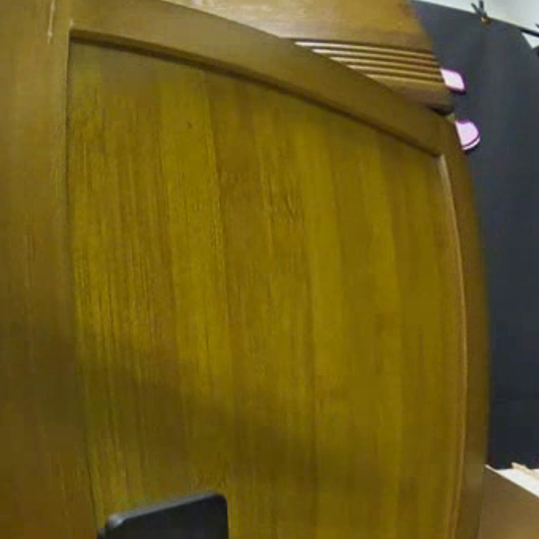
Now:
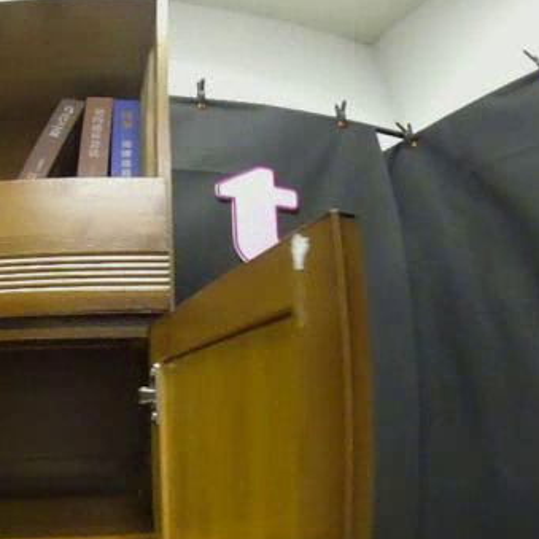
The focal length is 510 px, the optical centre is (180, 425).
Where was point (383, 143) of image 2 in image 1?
[530, 42]
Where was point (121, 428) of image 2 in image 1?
hidden
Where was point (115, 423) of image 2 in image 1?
hidden
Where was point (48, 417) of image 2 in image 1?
hidden
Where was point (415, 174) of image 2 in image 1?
out of view
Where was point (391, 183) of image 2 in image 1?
out of view
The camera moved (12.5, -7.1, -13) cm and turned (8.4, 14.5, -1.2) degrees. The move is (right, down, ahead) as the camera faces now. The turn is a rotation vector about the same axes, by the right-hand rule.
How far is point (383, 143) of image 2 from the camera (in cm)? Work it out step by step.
Same point in image 1: (530, 42)
Lens distortion: too large to triangulate
Estimated depth ≈ 119.9 cm
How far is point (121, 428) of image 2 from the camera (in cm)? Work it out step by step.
Same point in image 1: hidden, so can't triangulate
Estimated depth ≈ 82.5 cm
